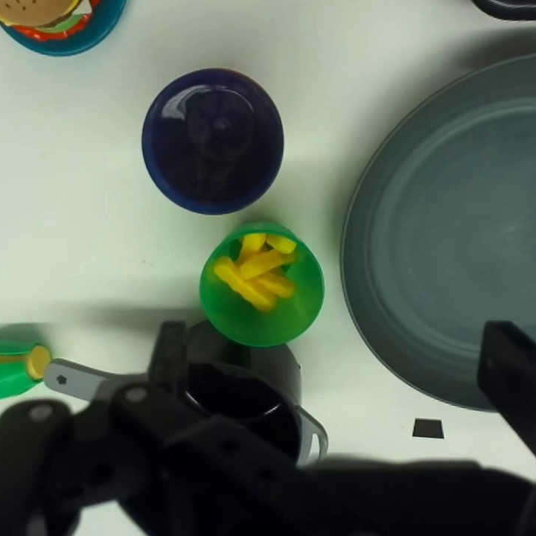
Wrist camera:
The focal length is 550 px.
* **the green cup @ (254, 328) aperture needed:** 7.8 centimetres
* **estimated width of the blue dish @ (214, 144):** 7.8 centimetres
* **the green cup @ (254, 328) vs the blue dish @ (214, 144) closest:** the blue dish
